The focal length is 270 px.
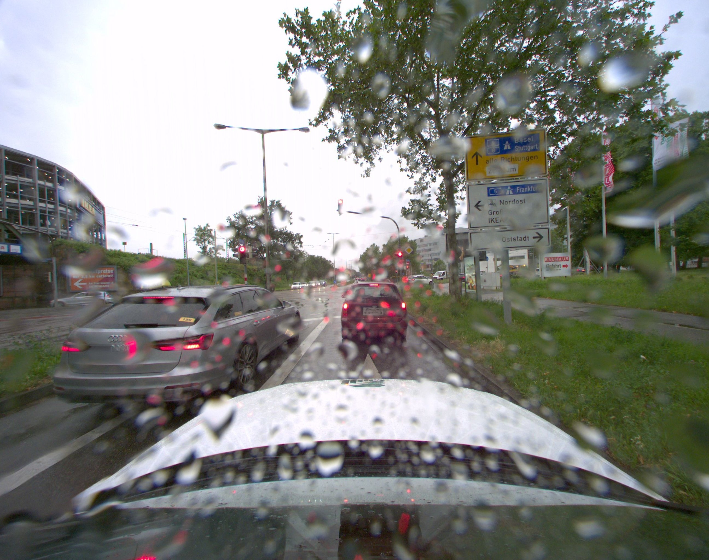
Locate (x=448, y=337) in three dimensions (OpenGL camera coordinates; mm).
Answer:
(2098, -1367, -6259)

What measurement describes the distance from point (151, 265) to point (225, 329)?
40748 millimetres

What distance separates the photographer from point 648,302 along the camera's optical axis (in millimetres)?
9398

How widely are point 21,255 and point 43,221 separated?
56.4 meters

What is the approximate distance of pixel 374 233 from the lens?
16.9 meters

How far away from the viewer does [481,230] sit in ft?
22.3

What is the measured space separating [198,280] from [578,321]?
45.5 m

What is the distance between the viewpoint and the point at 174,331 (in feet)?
9.69

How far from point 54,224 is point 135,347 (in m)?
99.3

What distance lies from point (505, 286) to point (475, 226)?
58.6 feet

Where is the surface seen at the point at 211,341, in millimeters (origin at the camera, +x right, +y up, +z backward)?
(-1708, -722, -3064)

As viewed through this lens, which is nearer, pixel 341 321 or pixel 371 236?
pixel 341 321

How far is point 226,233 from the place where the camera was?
2525 inches

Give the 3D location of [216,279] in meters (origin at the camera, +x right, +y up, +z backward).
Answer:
(-22.08, -0.17, -40.88)

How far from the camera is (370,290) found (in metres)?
6.28

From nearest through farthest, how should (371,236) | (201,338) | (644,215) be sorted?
(201,338) → (371,236) → (644,215)

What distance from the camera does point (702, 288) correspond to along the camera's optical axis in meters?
10.9

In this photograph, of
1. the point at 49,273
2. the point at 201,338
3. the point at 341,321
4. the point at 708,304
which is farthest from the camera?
the point at 49,273

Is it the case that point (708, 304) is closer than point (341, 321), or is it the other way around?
point (341, 321)

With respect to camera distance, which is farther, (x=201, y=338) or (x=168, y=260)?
(x=168, y=260)

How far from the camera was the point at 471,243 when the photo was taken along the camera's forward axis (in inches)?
268

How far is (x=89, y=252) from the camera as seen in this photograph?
29.5 metres

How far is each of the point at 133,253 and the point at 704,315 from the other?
51.5m
